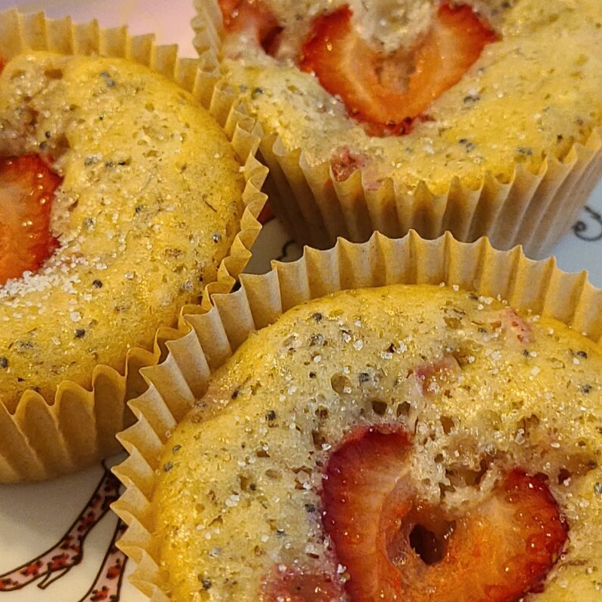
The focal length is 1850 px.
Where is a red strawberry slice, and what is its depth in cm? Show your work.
Location: (431, 545)
Edges: (322, 515), (546, 576)
Apparent size = √((546 − 322)² + (576 − 515)²) = 232 px
Physical size ≈ 2.5 cm
Distance from the camera = focal length × physical size / apparent size = 1850 × 2.5 / 232 = 19.9 cm
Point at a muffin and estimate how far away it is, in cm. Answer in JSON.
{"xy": [429, 514], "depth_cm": 20.5}
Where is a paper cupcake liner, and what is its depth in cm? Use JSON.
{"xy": [520, 294], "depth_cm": 22.6}
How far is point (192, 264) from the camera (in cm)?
22.3
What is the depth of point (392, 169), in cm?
23.5
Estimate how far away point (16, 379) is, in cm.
21.3
